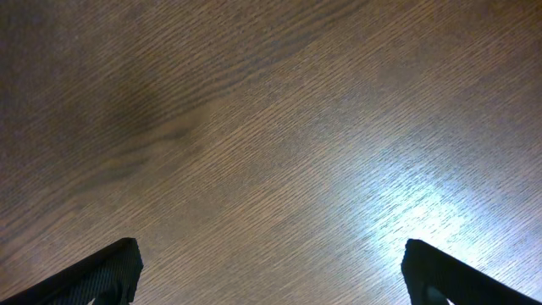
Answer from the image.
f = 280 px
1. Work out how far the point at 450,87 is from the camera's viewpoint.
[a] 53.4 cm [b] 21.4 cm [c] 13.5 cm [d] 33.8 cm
b
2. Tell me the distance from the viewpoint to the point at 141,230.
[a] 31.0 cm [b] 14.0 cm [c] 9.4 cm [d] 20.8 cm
d
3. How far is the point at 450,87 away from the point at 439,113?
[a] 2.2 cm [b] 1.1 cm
a
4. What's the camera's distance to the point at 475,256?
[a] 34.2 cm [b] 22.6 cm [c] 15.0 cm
b
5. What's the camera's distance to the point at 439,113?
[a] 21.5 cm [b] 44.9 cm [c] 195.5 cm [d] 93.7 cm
a
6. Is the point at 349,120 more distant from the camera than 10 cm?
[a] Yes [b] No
a
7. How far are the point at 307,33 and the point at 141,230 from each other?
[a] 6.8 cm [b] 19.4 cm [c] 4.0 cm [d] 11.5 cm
b
